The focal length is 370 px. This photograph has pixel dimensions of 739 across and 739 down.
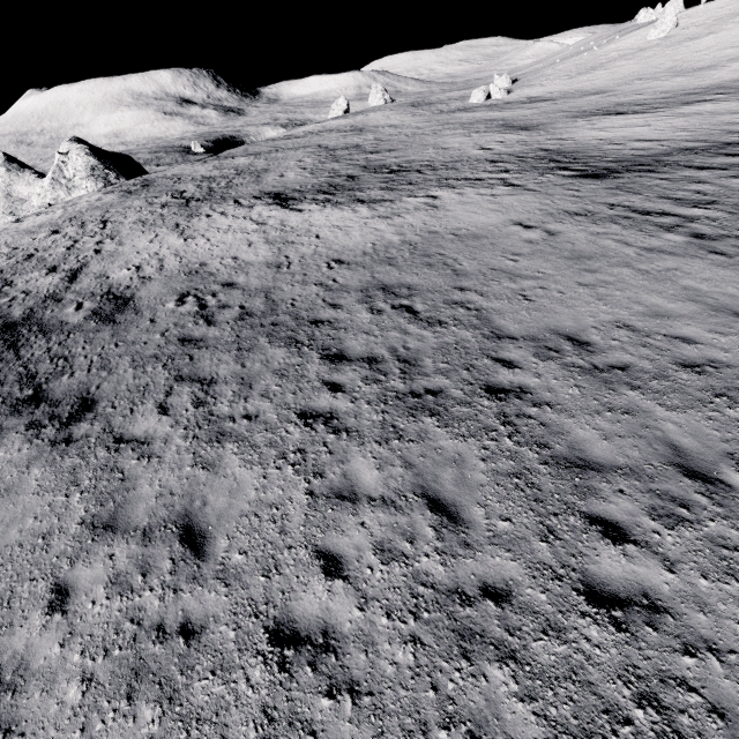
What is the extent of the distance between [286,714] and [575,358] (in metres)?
8.28

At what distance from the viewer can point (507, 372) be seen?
842 centimetres

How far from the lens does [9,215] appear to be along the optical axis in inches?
1641

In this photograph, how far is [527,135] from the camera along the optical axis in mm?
34438

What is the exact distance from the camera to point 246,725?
4.16 meters

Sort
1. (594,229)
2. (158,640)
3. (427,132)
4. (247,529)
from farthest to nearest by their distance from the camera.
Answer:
(427,132)
(594,229)
(247,529)
(158,640)

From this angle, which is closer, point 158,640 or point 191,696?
point 191,696

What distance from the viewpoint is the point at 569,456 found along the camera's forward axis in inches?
254

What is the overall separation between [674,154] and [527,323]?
22.8m

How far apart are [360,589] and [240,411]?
4.83 m

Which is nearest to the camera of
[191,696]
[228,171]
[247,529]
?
[191,696]

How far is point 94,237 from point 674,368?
29536 millimetres

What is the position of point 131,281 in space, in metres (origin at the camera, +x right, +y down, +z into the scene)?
(-10.51, -3.89, 16.28)

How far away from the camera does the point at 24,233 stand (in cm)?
2658

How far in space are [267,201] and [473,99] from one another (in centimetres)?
5601

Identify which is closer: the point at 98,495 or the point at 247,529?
the point at 247,529

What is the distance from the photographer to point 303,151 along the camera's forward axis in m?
45.5

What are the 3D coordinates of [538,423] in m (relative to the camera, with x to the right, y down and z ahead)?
(3.27, 1.04, 7.13)

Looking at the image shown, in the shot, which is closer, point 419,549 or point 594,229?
point 419,549

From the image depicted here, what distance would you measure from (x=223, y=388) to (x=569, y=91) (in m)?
69.9

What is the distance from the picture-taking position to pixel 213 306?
43.2 feet

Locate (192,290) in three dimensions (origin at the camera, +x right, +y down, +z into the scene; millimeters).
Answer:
(-7012, -3129, 14617)

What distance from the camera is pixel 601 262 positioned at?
12.2 metres
